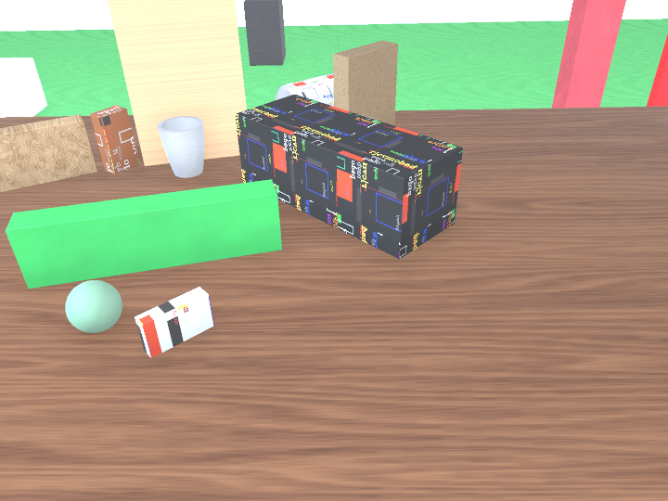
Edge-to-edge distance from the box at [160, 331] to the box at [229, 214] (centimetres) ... 9
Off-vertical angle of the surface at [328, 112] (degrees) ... 90
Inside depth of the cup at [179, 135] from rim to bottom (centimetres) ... 6
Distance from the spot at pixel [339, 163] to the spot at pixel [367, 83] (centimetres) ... 24
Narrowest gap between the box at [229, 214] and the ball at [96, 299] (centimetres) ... 5
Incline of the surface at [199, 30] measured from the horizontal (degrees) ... 90
